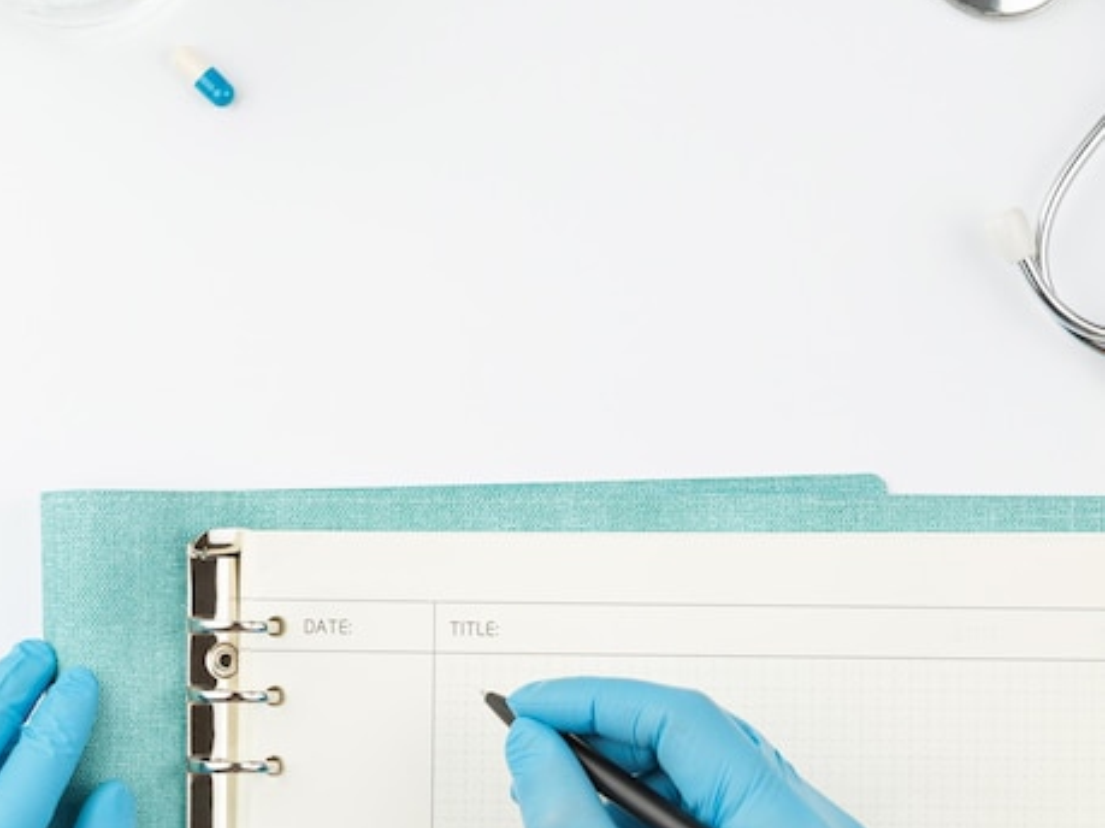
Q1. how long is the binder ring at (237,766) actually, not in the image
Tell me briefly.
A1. Physically, the binder ring at (237,766) is about 2.4 centimeters in length.

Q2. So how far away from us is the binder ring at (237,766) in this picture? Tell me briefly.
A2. The distance between the lens and the binder ring at (237,766) is 60.1 centimeters.

